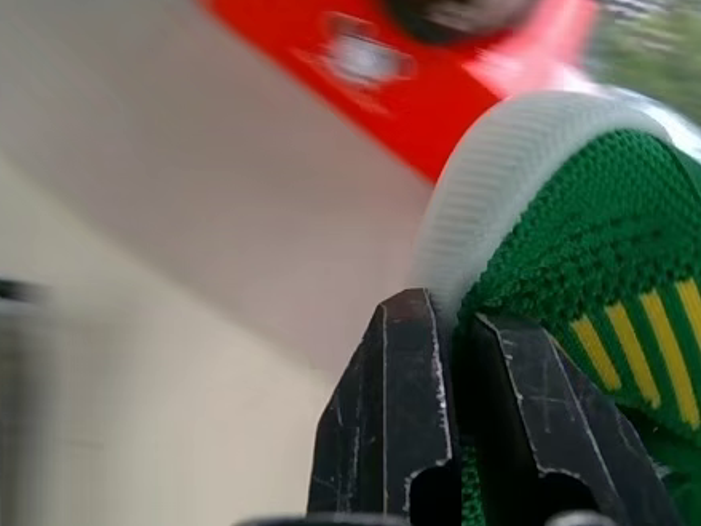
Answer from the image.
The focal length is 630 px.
How far is the held green knit sneaker at (665, 326) from where the picture was taken in centimeters? Just the number.
10.8

checking depth order, the spot at (615, 259) or the spot at (529, 358) nearer the camera?
spot at (529, 358)

how much deeper in the frame is the spot at (246, 507) than the spot at (602, 163)
(Unit: centimeters) Just the number.
14.7

Does the spot at (658, 224) appear closer to the camera than the spot at (430, 411) in this picture?
No

